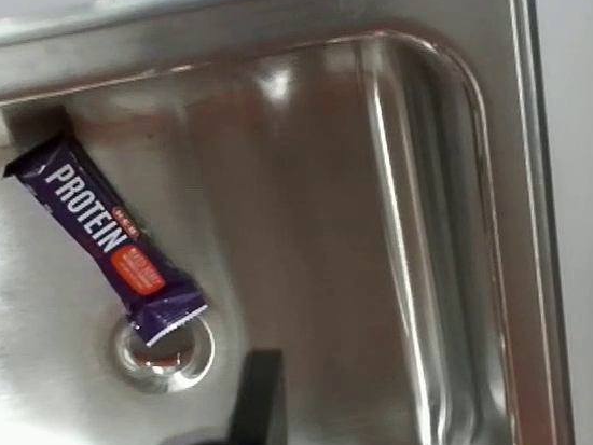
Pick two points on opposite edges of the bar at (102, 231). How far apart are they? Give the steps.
True size ~ 13.9 cm
Edge pixels: (34, 148), (179, 327)
Size in pixels = sqrt((179 - 34)**2 + (327 - 148)**2) = 230 px
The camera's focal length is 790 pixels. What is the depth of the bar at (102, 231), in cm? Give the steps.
Depth = focal length * true size / size in pixels = 790 * 13.9 / 230 = 47.7 cm
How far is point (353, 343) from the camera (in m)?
0.541
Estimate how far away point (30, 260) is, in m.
0.500
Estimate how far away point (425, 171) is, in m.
0.476
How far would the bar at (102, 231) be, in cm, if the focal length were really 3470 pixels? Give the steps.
Depth = focal length * true size / size in pixels = 3470 * 13.9 / 230 = 209.7 cm
